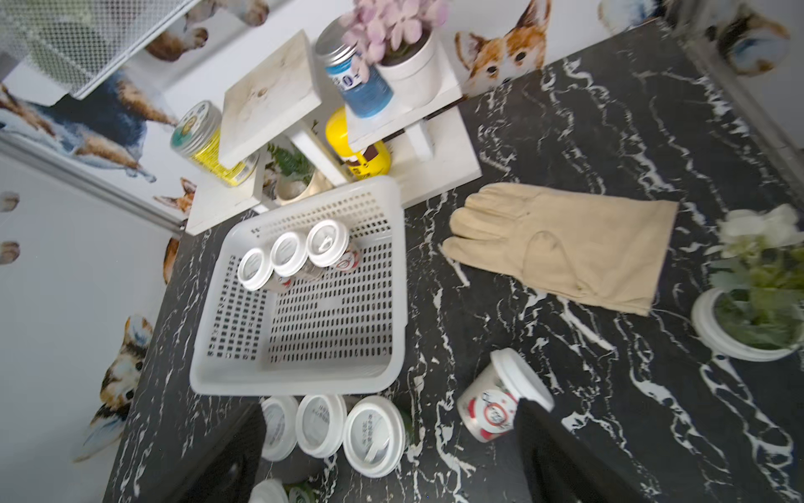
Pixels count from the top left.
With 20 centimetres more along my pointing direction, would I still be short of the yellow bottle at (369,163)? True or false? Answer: True
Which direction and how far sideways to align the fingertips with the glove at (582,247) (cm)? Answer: Right: 23.6 centimetres
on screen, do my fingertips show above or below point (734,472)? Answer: Above
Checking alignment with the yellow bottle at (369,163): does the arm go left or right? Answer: Left
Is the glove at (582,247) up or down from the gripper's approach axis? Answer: Down
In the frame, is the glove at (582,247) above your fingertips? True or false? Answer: True
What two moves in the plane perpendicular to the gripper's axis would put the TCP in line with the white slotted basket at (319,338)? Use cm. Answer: Left: 11.9 centimetres, down: 23.6 centimetres
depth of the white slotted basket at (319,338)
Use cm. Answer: ~46.7 centimetres
